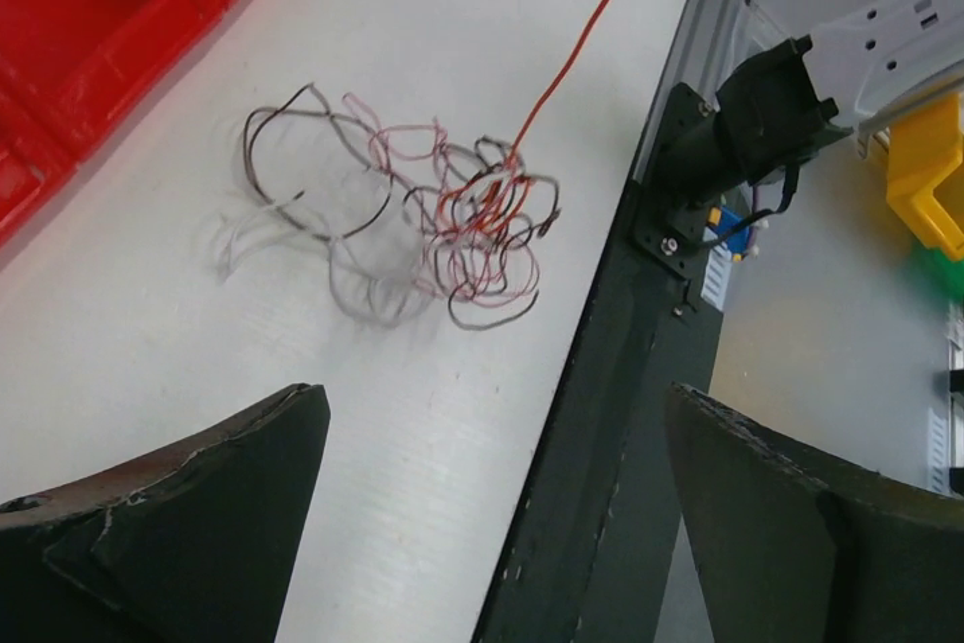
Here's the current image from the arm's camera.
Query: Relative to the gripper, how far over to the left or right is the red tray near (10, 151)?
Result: left: 8.0 inches
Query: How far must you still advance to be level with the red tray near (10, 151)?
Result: 5.0 inches
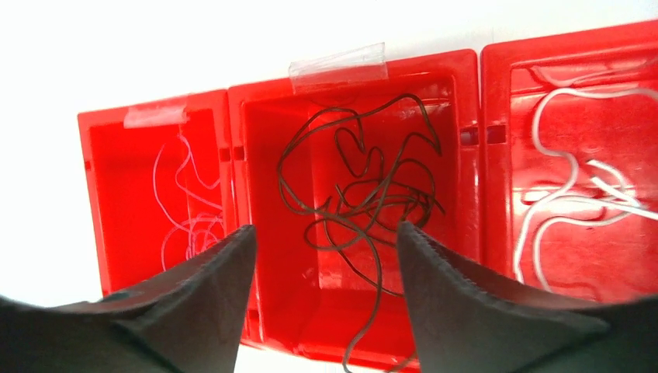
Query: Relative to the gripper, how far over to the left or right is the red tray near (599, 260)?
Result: right: 6.2 inches
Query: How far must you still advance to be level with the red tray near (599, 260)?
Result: 0.2 inches
